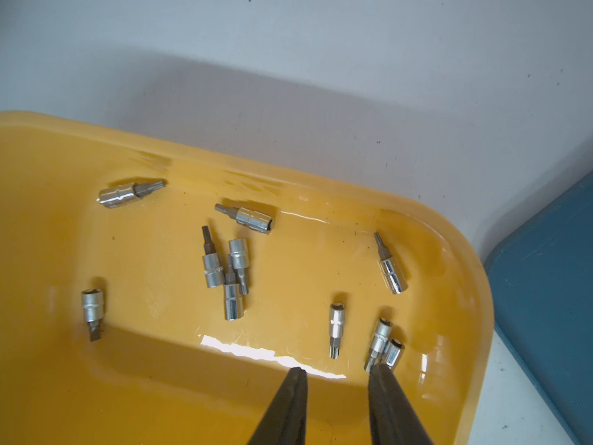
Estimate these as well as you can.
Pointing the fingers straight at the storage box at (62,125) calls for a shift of eleven centimetres to the left and eight centimetres up.
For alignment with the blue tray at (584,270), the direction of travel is right.
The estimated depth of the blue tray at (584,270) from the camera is sixteen centimetres.
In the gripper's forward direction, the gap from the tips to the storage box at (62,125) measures five centimetres.
